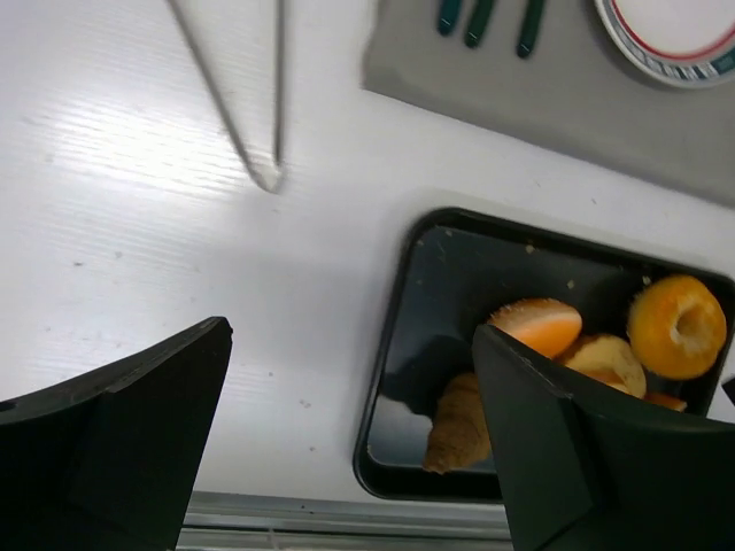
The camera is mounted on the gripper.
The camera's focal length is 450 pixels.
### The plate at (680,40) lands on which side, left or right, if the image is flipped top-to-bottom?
right

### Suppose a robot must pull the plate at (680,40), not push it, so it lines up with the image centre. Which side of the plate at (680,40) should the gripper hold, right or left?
left

